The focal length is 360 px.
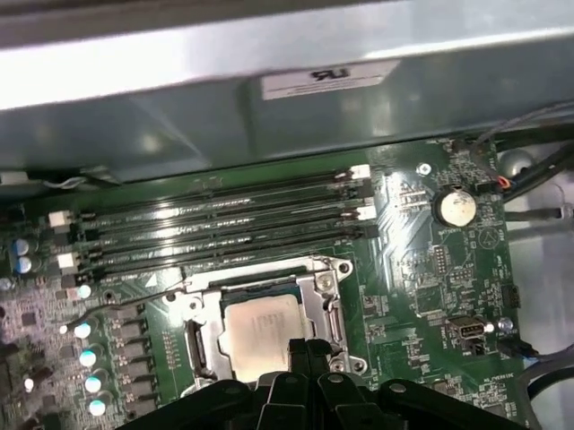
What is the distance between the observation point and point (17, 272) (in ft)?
0.602

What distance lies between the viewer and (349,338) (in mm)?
196

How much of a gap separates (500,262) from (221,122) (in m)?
0.179

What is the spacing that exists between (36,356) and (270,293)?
0.128m

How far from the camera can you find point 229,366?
185 mm

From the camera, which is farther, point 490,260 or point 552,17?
point 490,260

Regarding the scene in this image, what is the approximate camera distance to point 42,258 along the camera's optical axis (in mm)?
184

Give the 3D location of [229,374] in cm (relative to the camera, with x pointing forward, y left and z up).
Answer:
(18.5, 2.9, -8.1)

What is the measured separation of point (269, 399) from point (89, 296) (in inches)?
5.05

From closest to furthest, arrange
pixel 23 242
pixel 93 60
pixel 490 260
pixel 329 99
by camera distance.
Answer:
pixel 93 60
pixel 329 99
pixel 23 242
pixel 490 260

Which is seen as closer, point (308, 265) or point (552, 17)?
point (552, 17)

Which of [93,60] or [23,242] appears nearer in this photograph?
[93,60]

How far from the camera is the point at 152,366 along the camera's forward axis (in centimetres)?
18.8

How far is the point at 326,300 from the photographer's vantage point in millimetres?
189

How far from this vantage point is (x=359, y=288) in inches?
7.70

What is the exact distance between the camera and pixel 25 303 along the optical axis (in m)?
0.184

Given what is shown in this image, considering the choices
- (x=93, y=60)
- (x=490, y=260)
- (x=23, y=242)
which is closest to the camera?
(x=93, y=60)

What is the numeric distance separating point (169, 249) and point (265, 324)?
0.211 ft

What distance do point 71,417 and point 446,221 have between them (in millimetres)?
227

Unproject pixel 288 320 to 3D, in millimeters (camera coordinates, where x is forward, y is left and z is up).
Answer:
(186, -2, -53)

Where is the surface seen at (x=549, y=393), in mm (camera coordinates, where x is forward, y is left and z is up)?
(219, -165, -109)

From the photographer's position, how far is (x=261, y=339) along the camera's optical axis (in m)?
0.185

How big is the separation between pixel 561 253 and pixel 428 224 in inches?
3.77
